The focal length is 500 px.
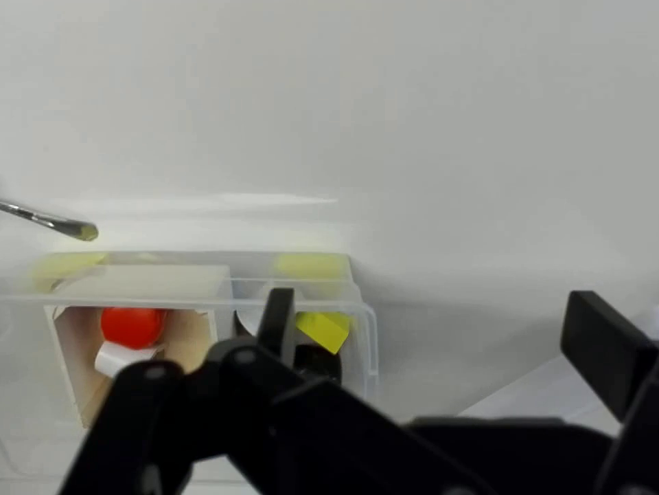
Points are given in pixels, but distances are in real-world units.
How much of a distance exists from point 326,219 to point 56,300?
221mm

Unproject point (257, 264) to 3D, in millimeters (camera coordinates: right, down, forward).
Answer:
(-67, 16, 468)

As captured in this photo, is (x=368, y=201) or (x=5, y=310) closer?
(x=368, y=201)

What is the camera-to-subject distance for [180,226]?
0.454 meters

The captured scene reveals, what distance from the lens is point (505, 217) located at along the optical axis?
16.96 inches

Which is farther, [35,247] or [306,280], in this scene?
[35,247]

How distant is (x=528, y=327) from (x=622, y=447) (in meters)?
0.435

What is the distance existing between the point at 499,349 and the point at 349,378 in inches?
5.99

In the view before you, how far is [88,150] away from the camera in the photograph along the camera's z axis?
42.5cm

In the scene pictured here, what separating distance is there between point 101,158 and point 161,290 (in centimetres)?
13.1

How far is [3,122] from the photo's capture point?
418 millimetres

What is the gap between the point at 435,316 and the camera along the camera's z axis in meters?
0.485

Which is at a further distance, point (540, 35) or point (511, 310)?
point (511, 310)

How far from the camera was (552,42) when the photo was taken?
36.3cm

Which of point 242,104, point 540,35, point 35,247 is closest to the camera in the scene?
point 540,35

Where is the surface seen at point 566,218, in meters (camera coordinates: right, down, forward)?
(0.202, -0.024, 0.428)

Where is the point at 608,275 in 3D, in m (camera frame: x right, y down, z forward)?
(0.251, 0.025, 0.451)

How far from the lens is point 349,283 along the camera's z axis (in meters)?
0.441

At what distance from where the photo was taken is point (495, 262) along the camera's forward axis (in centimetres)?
45.3

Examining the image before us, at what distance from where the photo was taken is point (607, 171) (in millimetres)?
406

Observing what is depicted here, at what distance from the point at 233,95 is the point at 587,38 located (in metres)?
0.264

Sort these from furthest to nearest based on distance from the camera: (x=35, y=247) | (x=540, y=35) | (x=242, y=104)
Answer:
(x=35, y=247)
(x=242, y=104)
(x=540, y=35)

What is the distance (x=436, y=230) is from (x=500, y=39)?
0.158 meters
